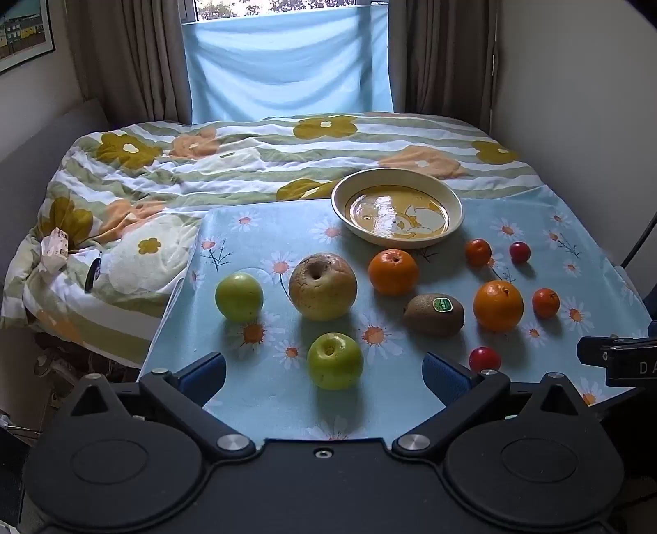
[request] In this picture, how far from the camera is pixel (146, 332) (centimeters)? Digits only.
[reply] 66.7
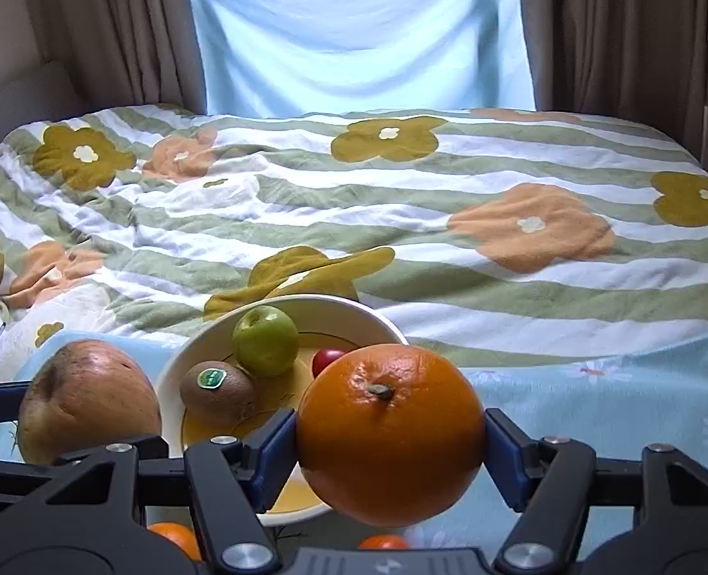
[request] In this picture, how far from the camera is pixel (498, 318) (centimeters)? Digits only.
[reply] 63.6
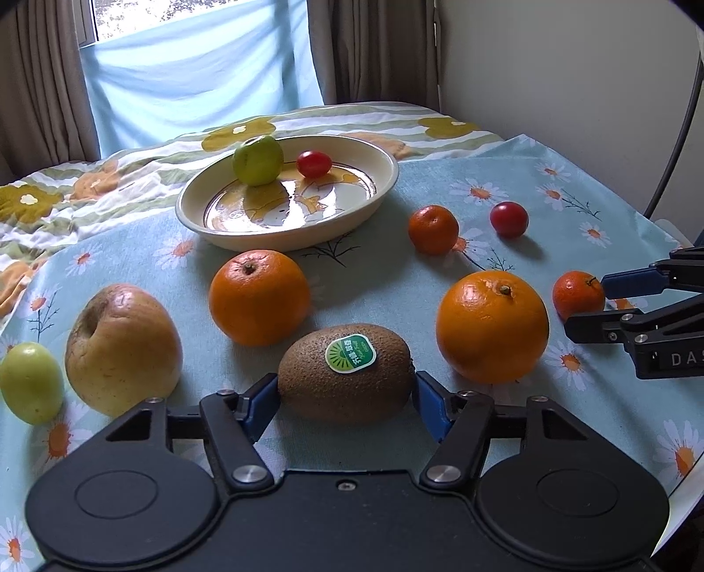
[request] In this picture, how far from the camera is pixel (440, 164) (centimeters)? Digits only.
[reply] 34.3
